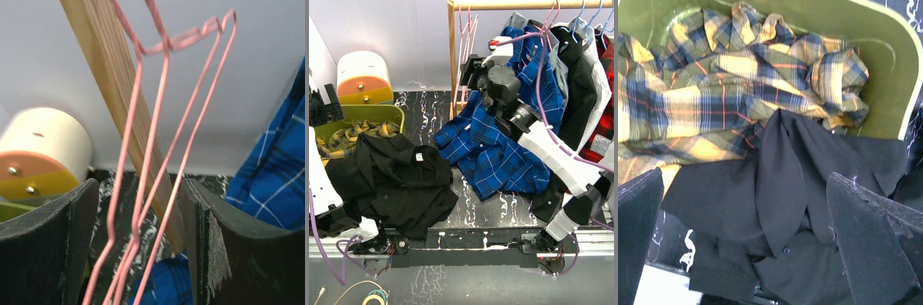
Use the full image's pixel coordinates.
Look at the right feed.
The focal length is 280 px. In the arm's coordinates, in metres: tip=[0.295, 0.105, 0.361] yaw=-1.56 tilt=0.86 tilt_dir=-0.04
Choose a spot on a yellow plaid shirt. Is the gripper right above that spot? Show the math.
Yellow plaid shirt: pixel (667, 94)
Going straight down, the gripper lands at: (735, 148)
Error right in the image ≈ -0.104 m
Error up in the image ≈ 0.082 m
Image right, in the arm's axes = (cos(yaw), sin(yaw)) = (cos(-1.56), sin(-1.56)) = (0.011, -1.000)
Image up, in the arm's axes = (-sin(yaw), cos(yaw)) = (1.000, 0.011)
Move = error right × image right + error up × image up = -0.104 × (0.011, -1.000) + 0.082 × (1.000, 0.011) = (0.081, 0.105) m
New position = tip + move = (0.295, 0.105) + (0.081, 0.105) = (0.376, 0.210) m
Distance to move = √(0.081² + 0.105²) = 0.133 m
Lined up (within 0.02 m)? 0.133 ≥ 0.02, so no
